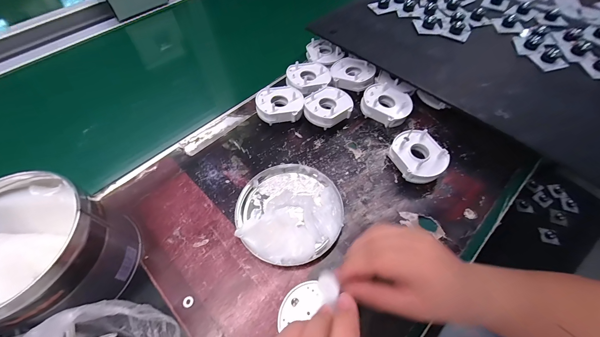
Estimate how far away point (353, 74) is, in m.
0.417
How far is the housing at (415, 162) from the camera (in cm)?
34.9
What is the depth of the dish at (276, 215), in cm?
32.1
